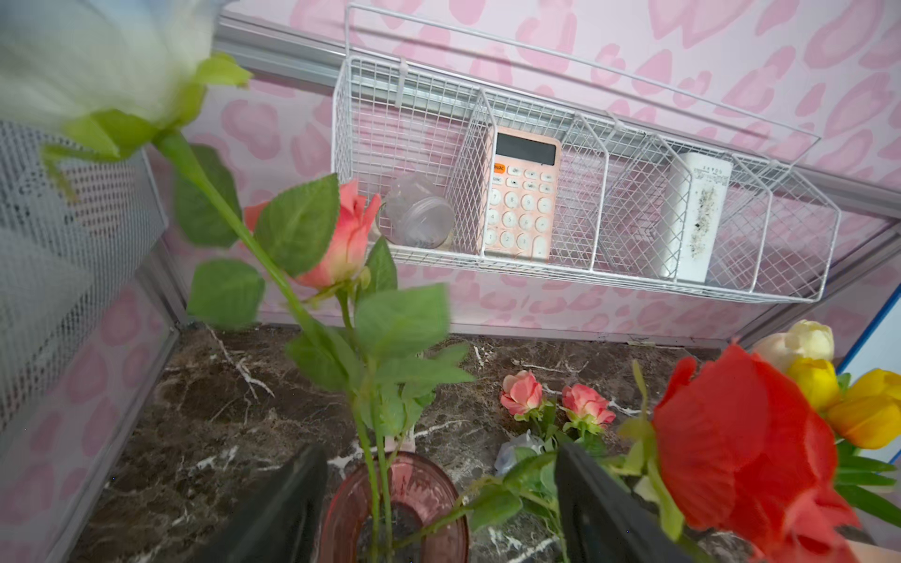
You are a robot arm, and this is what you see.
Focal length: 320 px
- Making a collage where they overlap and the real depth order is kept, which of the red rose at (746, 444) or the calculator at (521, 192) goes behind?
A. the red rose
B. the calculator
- B
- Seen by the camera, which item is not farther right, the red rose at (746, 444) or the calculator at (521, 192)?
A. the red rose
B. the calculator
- B
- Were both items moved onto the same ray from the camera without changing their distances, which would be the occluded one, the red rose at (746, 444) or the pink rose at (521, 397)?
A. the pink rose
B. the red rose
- A
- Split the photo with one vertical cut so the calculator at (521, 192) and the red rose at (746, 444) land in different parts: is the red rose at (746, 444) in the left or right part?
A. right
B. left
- A
